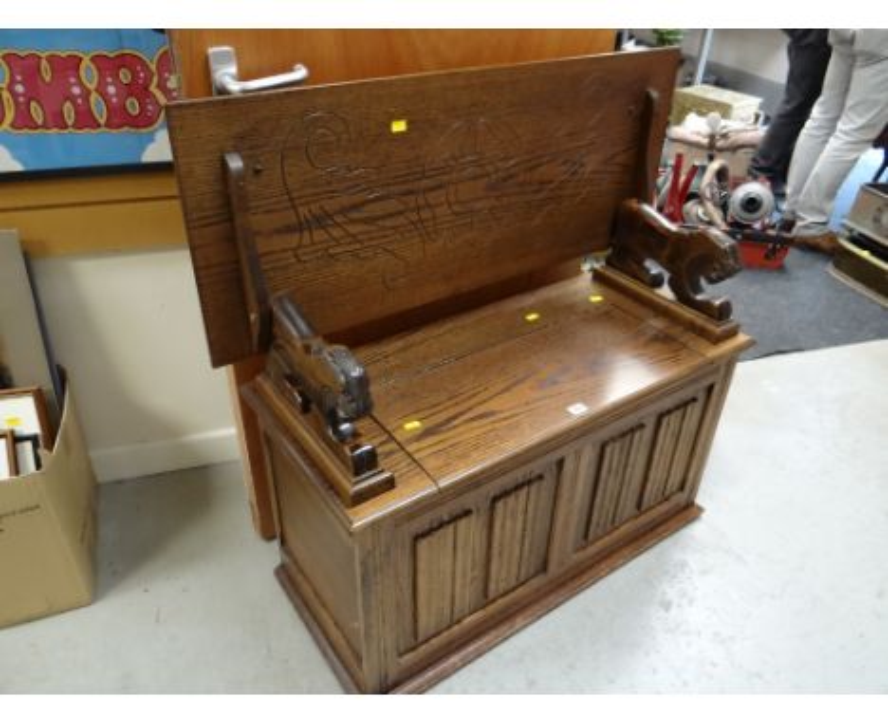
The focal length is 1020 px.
Check which of the dark trousers and the wooden plinth base is farther from the camera.
=> The dark trousers
Quick one: depth of the carved wooden lid?
=> 189 centimeters
For my depth test, please say which of the linenfold carved panel located at <526, 517> and pixel <737, 435> is the farther object.
=> Pixel <737, 435>
Depth of pixel <105, 156> from the viewer?
=> 206 centimeters
Give me the depth of pixel <481, 418>.
=> 190 centimeters
Is pixel <226, 279> at less than 280 centimeters from the camera? Return a boolean.
=> True
Say how far the wooden plinth base located at <503, 625> is from the linenfold carved panel located at <526, 517>.
=> 28 centimeters
